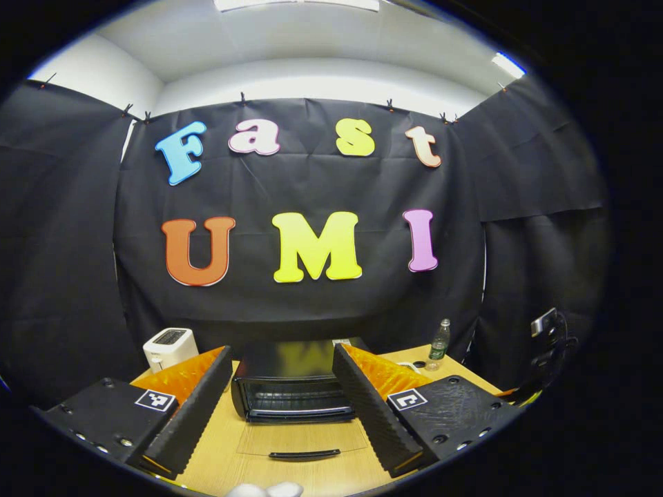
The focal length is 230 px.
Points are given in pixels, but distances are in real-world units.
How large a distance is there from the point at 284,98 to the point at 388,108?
50.5cm

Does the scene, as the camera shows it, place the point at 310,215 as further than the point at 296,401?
Yes

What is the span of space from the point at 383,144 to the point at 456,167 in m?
0.375

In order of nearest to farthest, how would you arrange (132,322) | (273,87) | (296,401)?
(296,401)
(132,322)
(273,87)

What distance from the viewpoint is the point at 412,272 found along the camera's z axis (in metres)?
0.816

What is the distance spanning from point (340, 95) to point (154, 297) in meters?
1.327

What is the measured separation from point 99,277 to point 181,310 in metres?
0.356

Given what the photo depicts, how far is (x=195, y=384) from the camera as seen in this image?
71mm

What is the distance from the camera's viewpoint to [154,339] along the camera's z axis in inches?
16.84

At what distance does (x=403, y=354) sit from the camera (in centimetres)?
68.8

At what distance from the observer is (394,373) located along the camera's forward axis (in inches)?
3.77

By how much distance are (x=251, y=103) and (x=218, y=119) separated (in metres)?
0.168

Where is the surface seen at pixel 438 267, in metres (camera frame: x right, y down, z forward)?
(0.458, 0.085, 0.850)

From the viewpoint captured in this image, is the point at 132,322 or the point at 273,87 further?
the point at 273,87

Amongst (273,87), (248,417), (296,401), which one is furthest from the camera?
(273,87)

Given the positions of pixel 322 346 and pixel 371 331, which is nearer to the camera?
pixel 322 346

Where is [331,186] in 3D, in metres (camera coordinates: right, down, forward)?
(0.008, -0.260, 0.794)

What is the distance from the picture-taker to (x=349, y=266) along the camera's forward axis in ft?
2.535

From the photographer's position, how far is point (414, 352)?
69.2 cm

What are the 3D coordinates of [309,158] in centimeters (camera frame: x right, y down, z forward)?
(-6.8, -39.0, 77.4)

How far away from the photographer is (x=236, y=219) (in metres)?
0.704

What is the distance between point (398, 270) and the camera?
802 millimetres

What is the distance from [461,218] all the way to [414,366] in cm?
70.3
